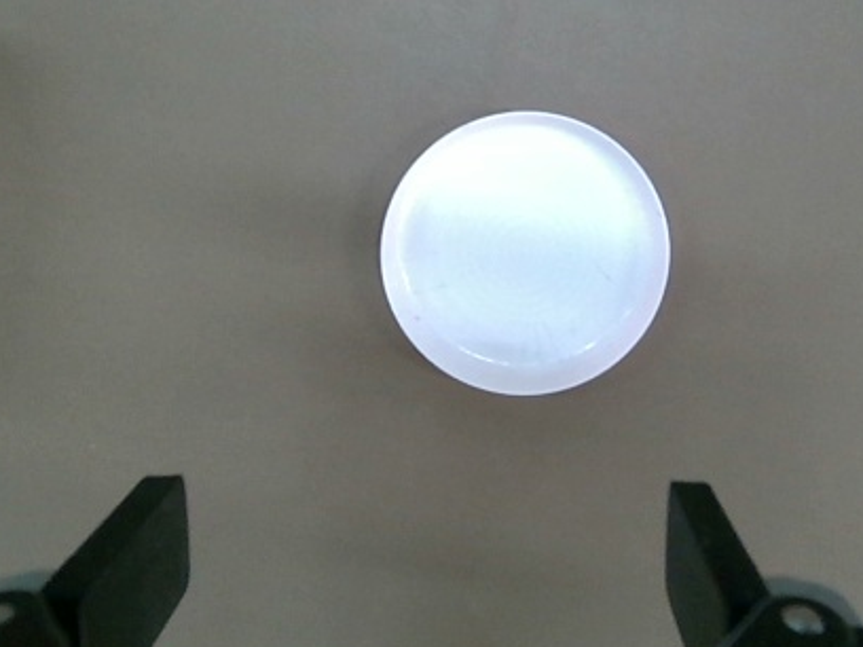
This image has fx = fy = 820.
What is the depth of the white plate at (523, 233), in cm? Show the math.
Actual span ≈ 18.7 cm
Edges: (381, 253), (669, 253)
Span in pixels = 669 - 381 = 288 px
Distance = focal length * actual span / span in pixels = 820 * 18.7 / 288 = 53.2 cm
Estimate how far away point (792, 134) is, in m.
0.533
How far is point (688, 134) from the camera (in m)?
0.533
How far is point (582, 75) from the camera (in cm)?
52.7
